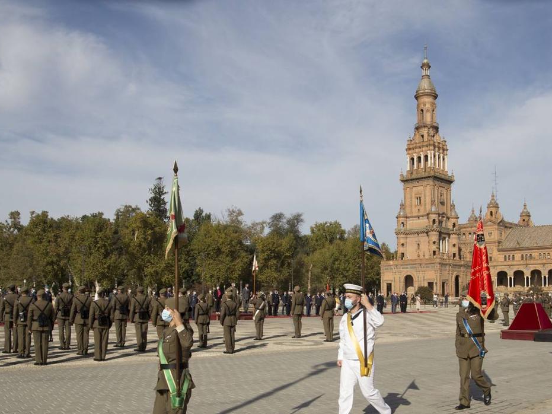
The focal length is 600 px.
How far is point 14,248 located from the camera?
70.0m

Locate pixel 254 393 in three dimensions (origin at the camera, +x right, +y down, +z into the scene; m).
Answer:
(-0.41, 3.63, 11.79)

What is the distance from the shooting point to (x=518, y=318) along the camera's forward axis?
24076 mm

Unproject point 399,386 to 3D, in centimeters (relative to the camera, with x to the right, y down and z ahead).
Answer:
(260, 377, 1256)

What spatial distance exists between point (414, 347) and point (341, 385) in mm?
13104

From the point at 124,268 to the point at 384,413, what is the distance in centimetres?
6523

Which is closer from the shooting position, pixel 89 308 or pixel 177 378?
pixel 177 378

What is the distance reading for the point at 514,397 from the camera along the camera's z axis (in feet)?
36.6

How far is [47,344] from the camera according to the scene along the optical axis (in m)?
16.3

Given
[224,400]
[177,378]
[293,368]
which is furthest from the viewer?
[293,368]

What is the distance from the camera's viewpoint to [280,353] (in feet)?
62.1

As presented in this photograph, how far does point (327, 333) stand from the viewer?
75.9ft

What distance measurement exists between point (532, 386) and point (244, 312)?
27137mm

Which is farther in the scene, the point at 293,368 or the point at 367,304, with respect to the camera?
the point at 293,368

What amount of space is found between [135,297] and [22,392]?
7896 millimetres

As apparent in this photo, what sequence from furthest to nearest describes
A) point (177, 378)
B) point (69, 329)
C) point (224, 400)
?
point (69, 329) > point (224, 400) > point (177, 378)

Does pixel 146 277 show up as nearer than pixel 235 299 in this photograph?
No

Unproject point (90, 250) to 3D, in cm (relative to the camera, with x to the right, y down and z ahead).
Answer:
(-2000, 465, 6640)

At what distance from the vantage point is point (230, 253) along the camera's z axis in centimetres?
7754

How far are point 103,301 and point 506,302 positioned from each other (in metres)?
25.5

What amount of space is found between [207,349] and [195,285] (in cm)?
3274

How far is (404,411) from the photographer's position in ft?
33.1

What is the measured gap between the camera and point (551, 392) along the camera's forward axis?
11.6 meters
